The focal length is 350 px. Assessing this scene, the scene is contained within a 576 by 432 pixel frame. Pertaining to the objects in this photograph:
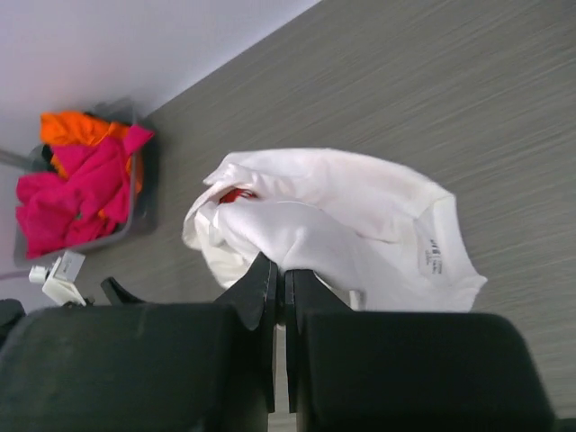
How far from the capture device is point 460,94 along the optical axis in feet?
1.585

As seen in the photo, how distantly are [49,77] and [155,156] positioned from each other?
0.248m

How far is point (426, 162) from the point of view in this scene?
48.6cm

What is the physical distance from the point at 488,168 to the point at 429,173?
0.232 ft

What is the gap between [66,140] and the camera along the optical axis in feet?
2.371

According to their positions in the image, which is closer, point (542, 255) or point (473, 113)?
point (542, 255)

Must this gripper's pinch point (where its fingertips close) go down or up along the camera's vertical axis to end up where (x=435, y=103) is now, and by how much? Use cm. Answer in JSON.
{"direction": "up", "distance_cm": 17.8}

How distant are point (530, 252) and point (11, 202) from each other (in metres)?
1.080

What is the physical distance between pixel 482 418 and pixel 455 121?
0.517 m

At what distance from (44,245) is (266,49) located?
66.0 cm

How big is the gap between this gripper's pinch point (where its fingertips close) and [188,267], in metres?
0.545

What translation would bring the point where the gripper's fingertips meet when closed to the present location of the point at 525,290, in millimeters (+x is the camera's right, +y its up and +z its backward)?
(273, -68, -251)

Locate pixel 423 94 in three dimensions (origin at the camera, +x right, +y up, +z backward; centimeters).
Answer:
(19.5, 17.6, -50.9)

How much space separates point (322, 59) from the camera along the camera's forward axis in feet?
2.004

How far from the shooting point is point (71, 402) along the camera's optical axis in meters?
0.030

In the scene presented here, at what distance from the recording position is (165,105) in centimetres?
80.0

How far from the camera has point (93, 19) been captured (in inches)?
23.90

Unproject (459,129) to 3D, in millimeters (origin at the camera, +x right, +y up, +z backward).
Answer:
(230, 117, -473)

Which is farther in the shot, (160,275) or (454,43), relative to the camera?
(160,275)

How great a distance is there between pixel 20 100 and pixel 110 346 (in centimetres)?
93.7

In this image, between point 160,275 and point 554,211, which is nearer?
point 554,211

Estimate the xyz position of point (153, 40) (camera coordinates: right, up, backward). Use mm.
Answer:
(-260, 336, -669)

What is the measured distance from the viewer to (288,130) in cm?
61.3

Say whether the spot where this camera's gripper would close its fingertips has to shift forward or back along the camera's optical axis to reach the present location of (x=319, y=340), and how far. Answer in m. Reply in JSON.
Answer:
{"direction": "back", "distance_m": 0.108}

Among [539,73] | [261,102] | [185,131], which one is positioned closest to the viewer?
[539,73]

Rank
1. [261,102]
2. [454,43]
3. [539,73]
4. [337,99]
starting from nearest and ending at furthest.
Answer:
[539,73]
[454,43]
[337,99]
[261,102]

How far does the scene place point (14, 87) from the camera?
2.330 feet
